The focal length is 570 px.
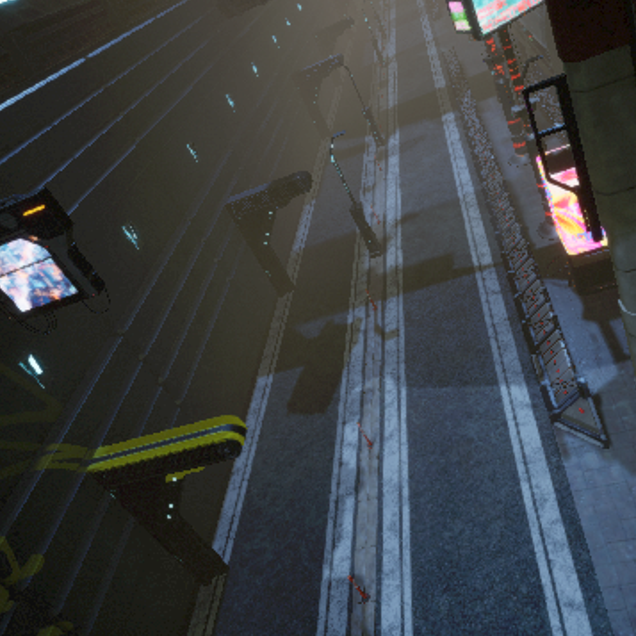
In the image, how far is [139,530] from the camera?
14.5 m

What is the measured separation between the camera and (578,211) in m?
20.4

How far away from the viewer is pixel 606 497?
41.9 feet

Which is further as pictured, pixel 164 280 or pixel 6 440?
pixel 164 280

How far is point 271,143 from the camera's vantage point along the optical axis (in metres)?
29.5

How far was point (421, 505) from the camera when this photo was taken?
1478 centimetres

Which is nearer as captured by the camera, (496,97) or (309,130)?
(496,97)

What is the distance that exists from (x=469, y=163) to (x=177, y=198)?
14674mm

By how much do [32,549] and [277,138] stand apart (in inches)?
927

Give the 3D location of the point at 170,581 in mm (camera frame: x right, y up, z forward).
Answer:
(-3564, -6318, 15363)

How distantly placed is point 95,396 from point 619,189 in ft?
39.7

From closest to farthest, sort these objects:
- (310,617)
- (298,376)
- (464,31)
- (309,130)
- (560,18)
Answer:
(560,18), (310,617), (464,31), (298,376), (309,130)

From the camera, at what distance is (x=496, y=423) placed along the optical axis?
1546cm

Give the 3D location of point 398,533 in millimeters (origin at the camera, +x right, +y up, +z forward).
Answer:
(1992, -5062, 14525)

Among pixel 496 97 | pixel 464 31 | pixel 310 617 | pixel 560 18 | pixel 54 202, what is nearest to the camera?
pixel 560 18

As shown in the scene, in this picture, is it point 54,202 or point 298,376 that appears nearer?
point 54,202

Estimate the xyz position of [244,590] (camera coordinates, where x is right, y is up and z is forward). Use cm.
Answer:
(-174, -659, 1540)

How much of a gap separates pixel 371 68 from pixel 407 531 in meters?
43.4

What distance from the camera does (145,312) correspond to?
16483 millimetres

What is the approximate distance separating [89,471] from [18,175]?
6.89m

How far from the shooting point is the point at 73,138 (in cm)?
1538

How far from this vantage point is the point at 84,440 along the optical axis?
1353 cm

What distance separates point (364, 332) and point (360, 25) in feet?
189
